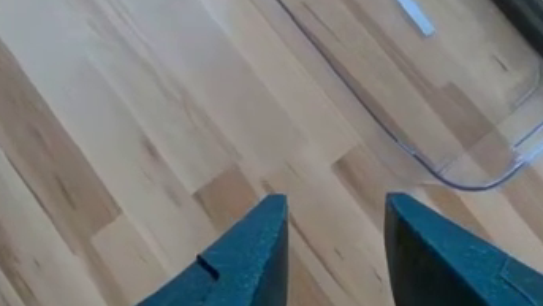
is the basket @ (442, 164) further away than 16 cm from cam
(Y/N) Y
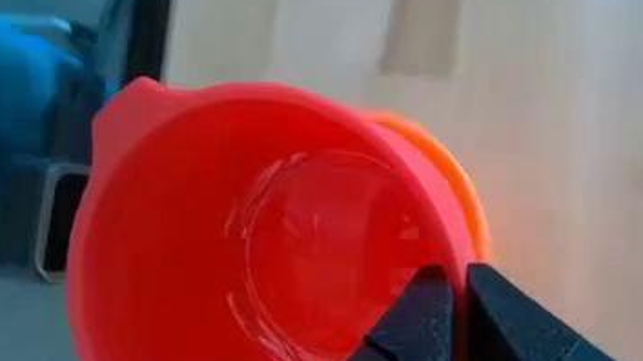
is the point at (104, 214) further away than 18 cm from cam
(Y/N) N
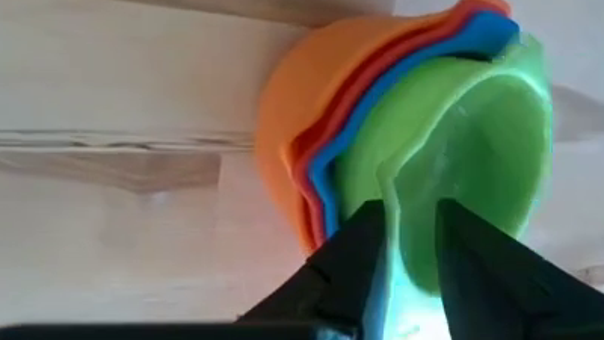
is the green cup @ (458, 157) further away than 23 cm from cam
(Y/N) N
